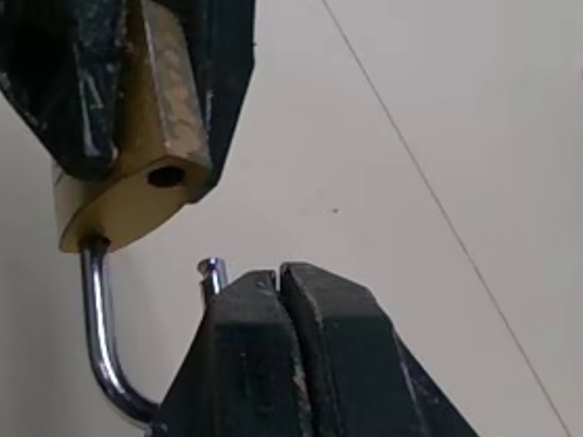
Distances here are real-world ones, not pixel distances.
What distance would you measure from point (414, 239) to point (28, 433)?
22.5cm

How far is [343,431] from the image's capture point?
0.066 m

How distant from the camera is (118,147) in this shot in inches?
3.76

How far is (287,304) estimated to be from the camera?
0.084 m

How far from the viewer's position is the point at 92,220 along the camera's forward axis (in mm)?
100

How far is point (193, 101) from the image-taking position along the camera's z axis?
9.9 cm

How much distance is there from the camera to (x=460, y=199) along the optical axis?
448mm

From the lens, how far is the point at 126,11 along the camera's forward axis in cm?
10.2

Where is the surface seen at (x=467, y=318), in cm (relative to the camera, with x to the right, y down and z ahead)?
(7.7, 4.5, 37.9)

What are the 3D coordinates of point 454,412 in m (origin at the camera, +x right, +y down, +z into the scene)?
(0.014, 0.017, 0.074)

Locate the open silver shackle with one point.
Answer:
(103, 343)

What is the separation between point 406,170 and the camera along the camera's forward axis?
43.5 centimetres
